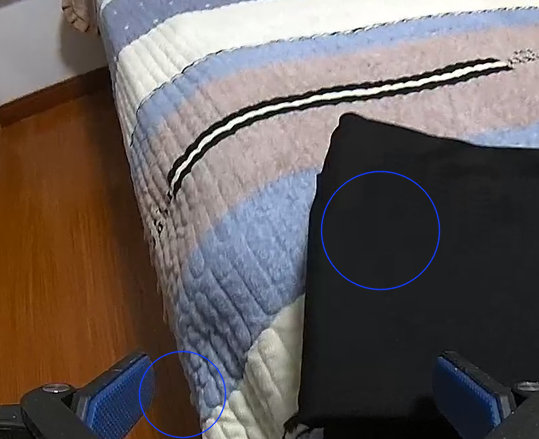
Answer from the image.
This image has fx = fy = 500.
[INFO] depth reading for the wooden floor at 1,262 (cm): 110.8
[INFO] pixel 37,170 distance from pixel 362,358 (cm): 145.5
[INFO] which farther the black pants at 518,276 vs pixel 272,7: pixel 272,7
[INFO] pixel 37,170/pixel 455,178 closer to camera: pixel 455,178
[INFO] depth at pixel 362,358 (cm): 18.2
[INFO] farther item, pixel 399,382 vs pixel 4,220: pixel 4,220
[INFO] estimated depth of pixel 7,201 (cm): 130.5
